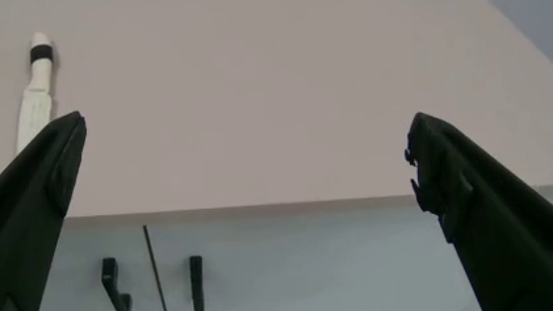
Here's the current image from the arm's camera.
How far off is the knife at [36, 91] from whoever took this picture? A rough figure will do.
about 14 inches
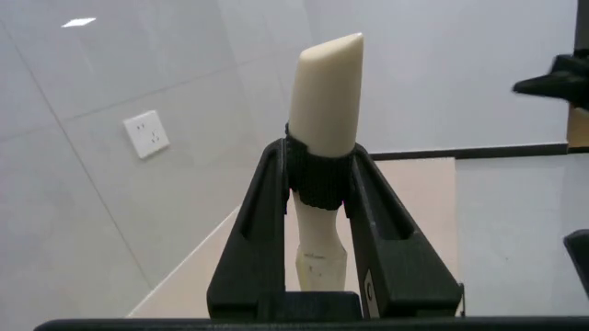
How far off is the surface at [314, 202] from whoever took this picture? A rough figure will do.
about 4 inches
